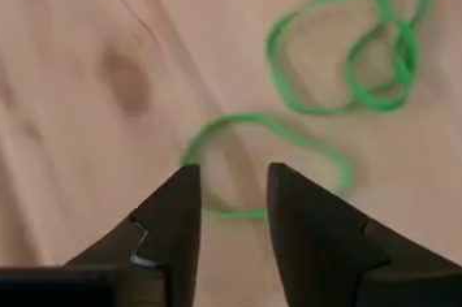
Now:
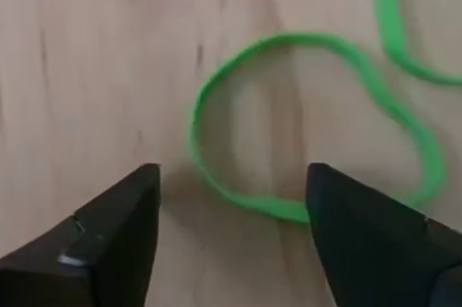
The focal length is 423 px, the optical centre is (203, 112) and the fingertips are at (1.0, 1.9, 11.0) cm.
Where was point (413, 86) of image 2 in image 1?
[311, 123]
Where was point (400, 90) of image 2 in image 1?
[304, 129]
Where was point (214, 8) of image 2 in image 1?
[178, 117]
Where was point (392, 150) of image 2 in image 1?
[312, 164]
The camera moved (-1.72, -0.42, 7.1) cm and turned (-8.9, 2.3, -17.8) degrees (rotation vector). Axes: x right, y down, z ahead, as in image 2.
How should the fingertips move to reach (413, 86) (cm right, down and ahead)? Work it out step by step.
In image 1: (311, 123)
Lens distortion: small
Corrected for the turn = (311, 123) rotated by (8.9, -2.3, 17.8) degrees = (295, 88)
Parallax in x = 295 - 413 = -118 px
Pixels from centre = 295 - 203 = 92 px
Depth = (focal length · move right - pixels from centre · move ahead) / parallax = (423 · (-1.72) - 92 · 7.1) / (-118) = (-727.56 - 653.2) / (-118) = -1380.76 / (-118) = 11.7 cm
Right of the camera = (x - centre x) · depth / focal length = (413 - 203) · 11.7 / 423 = 5.8 cm
Down from the camera = (y - centre y) · depth / focal length = (86 - 112) · 11.7 / 423 = -0.7 cm
From the fingertips = (right, down, depth) - fingertips = (5.8, -0.7, 11.7) - (1.0, 1.9, 11.0) = (4.8, -2.6, 0.7) cm
Between the fingers? no
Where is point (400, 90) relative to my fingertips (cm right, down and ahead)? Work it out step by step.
In image 1: (304, 129)
Lens distortion: small
Corrected for the turn = (304, 129) rotated by (8.9, -2.3, 17.8) degrees = (287, 92)
Parallax in x = 287 - 400 = -113 px
Pixels from centre = 287 - 203 = 84 px
Depth = (focal length · move right - pixels from centre · move ahead) / parallax = (423 · (-1.72) - 84 · 7.1) / (-113) = (-727.56 - 596.4) / (-113) = -1323.96 / (-113) = 11.7 cm
Right of the camera = (x - centre x) · depth / focal length = (400 - 203) · 11.7 / 423 = 5.4 cm
Down from the camera = (y - centre y) · depth / focal length = (90 - 112) · 11.7 / 423 = -0.6 cm
From the fingertips = (right, down, depth) - fingertips = (5.4, -0.6, 11.7) - (1.0, 1.9, 11.0) = (4.4, -2.5, 0.7) cm
Between the fingers? no
